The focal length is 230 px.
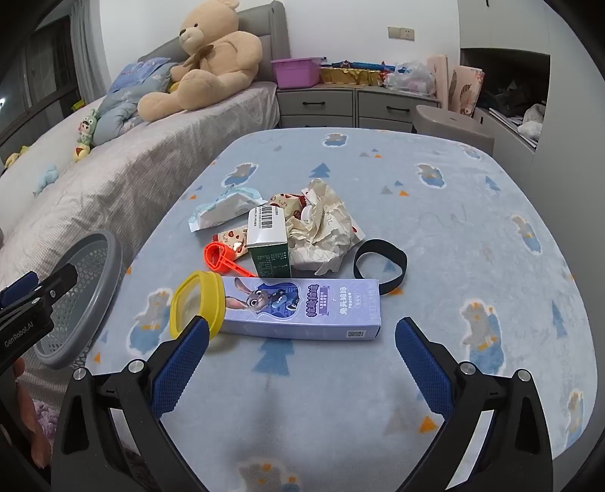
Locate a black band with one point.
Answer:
(380, 265)

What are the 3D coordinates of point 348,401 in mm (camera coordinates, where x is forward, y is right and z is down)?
(152, 36, 115)

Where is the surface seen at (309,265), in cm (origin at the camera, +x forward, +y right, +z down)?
(21.4, 0.6, 1.1)

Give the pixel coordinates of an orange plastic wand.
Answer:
[223, 260]

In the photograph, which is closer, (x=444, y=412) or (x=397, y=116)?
(x=444, y=412)

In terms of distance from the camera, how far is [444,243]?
25.0 cm

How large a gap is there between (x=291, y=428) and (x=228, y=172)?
1.385 ft

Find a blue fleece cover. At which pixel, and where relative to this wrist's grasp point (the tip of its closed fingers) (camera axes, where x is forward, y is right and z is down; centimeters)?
[453, 226], offset (13.8, 20.4, -7.3)

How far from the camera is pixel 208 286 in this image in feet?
0.609

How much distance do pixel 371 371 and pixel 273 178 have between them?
32.4 centimetres

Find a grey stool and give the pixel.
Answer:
[449, 125]

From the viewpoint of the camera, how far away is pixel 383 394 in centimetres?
15.2

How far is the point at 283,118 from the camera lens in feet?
4.053

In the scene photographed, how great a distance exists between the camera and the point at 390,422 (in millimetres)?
135

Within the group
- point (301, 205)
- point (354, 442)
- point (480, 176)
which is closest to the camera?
point (354, 442)

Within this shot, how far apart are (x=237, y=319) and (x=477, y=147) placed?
2.640ft

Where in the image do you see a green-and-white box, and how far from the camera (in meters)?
(266, 242), 0.164 meters

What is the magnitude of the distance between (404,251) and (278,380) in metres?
0.189

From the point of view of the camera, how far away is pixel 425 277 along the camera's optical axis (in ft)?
0.726

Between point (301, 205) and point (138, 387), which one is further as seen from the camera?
point (301, 205)

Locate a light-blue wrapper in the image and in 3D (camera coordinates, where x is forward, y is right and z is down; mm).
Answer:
[226, 208], at (290, -100, -59)

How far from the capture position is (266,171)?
0.399 meters

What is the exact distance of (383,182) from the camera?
0.344 meters
